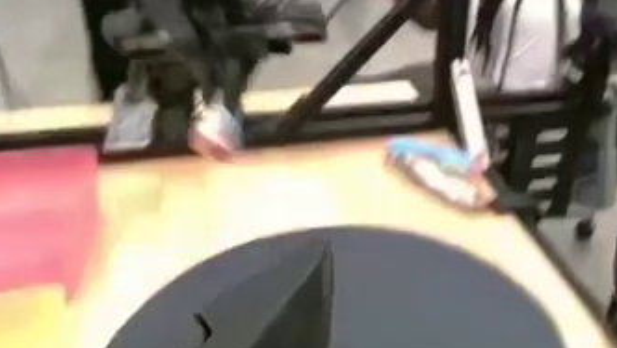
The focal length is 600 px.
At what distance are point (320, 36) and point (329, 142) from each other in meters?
0.287

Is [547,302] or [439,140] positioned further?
[439,140]

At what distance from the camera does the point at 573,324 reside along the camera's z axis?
0.504 meters

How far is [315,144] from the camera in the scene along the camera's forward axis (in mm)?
808

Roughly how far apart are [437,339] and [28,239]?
1.363 feet

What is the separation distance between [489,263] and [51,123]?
0.607m

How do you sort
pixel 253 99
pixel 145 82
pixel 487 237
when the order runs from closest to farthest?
pixel 487 237 → pixel 145 82 → pixel 253 99

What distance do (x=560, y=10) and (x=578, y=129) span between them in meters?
0.423

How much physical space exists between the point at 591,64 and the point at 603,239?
1.188m

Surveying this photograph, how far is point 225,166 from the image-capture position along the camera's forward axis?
763mm

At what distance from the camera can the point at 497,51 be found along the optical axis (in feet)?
4.113

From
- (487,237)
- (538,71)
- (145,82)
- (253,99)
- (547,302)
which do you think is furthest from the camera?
(538,71)

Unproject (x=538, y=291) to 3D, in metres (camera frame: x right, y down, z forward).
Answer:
(0.216, 0.111, 0.545)

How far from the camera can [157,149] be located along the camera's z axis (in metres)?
0.780

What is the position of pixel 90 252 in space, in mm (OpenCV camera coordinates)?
(-205, 74, 625)

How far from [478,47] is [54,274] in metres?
0.991

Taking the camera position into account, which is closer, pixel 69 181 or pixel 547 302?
pixel 547 302

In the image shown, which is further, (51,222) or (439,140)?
(439,140)

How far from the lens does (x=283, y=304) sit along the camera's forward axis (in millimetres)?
80

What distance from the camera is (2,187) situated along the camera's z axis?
71.0 cm

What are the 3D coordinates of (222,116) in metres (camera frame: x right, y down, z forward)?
(-0.070, -0.049, 0.524)

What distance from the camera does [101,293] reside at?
0.581 m

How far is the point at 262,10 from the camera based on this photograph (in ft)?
1.702
